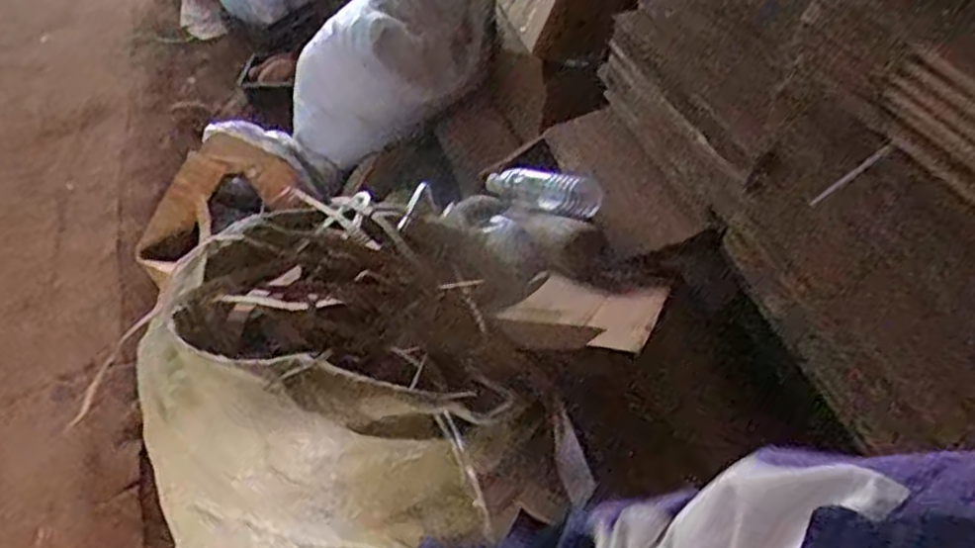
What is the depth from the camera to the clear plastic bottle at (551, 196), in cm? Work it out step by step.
Opposite edges: (486, 180), (602, 201)
Physical size across the line of sight ≈ 18.4 cm
Apparent size = √((602 − 486)² + (201 − 180)²) = 118 px
Focal length ≈ 770 px
Distance = focal length × physical size ÷ apparent size = 770 × 18.4 ÷ 118 = 120.1 cm
